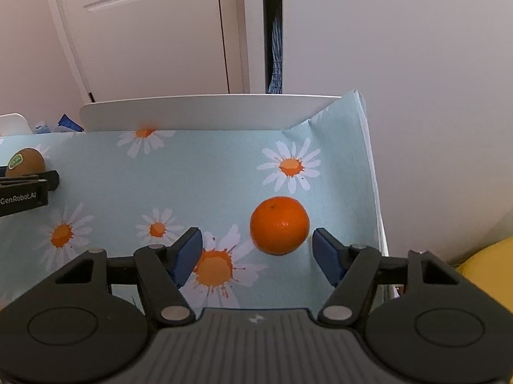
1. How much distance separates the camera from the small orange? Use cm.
15.6 centimeters.
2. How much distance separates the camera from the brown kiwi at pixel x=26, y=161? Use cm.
19.7 centimeters.
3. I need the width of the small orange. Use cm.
3.6 centimeters.
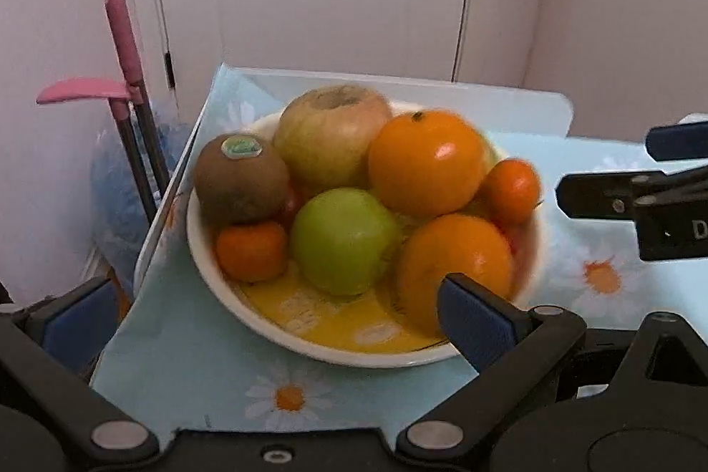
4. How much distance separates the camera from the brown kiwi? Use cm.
26.7 centimeters.
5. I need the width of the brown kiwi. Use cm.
4.9 centimeters.
